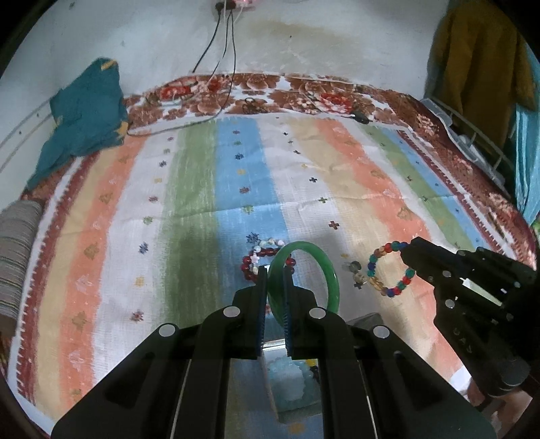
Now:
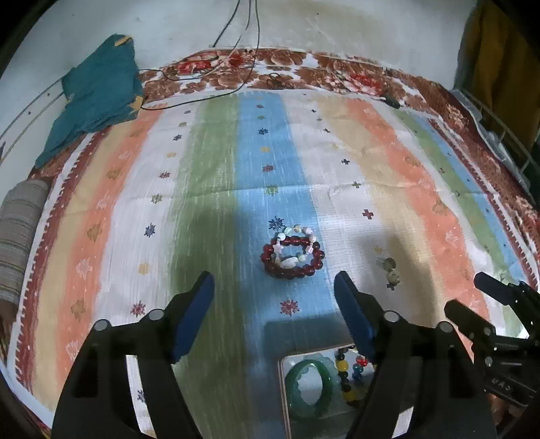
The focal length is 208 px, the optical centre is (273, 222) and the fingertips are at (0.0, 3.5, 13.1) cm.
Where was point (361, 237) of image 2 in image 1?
[328, 246]
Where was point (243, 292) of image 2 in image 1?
[226, 298]
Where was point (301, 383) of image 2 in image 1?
[284, 376]
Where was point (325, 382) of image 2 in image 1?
[304, 375]
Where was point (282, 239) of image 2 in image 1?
[257, 251]
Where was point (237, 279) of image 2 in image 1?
[221, 286]
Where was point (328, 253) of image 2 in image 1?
[298, 261]
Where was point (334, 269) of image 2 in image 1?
[304, 275]
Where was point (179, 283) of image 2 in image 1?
[172, 292]
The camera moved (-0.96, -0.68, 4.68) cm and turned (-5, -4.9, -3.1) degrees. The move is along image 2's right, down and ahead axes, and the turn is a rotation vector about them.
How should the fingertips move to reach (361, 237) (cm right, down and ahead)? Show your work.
Match in image 1: (328, 246)
Lens distortion: too large to triangulate
Depth by eye: about 28.3 cm
Right of the camera: about 12.8 cm
Down from the camera: about 2.2 cm
From the fingertips = (right, down, depth) - fingertips = (12.8, 2.2, 28.3) - (0.0, 3.5, 13.1) = (12.8, -1.3, 15.2) cm
Between the fingers? no
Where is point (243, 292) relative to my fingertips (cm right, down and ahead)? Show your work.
Match in image 1: (226, 298)
Lens distortion: too large to triangulate
Depth by eye: about 23.6 cm
Right of the camera: about -3.7 cm
Down from the camera: about 8.3 cm
From the fingertips = (right, down, depth) - fingertips = (-3.7, 8.3, 23.6) - (0.0, 3.5, 13.1) = (-3.7, 4.8, 10.5) cm
Between the fingers? no
